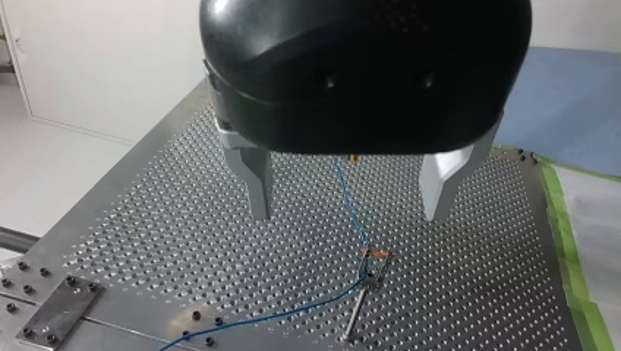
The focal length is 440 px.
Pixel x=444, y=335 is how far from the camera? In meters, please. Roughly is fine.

That's 0.62 meters.

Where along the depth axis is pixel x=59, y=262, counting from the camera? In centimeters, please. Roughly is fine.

Around 61 centimeters.

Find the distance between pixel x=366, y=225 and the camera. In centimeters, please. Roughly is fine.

Pixel x=366, y=225 sits about 77 centimeters away.

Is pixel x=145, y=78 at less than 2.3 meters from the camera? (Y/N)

Y.

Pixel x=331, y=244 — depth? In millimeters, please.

719 millimeters or so.

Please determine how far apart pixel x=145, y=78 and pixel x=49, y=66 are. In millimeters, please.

Straight line: 423 millimeters.

